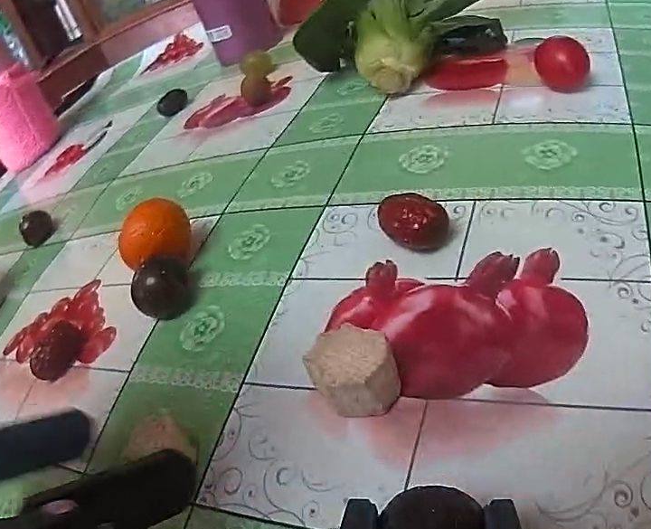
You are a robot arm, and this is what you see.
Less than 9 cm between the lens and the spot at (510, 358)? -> Nope.
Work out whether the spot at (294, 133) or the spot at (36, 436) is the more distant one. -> Of the spot at (294, 133) and the spot at (36, 436), the more remote from the camera is the spot at (294, 133).
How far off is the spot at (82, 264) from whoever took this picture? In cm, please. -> In camera coordinates, the spot at (82, 264) has a depth of 30.4 cm.
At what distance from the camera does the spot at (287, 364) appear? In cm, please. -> The spot at (287, 364) appears at a camera distance of 18.8 cm.
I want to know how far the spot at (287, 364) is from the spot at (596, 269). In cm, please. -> The direct distance between the spot at (287, 364) and the spot at (596, 269) works out to 10.9 cm.
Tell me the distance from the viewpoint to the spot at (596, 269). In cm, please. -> From where the picture was taken, the spot at (596, 269) is about 17.0 cm away.
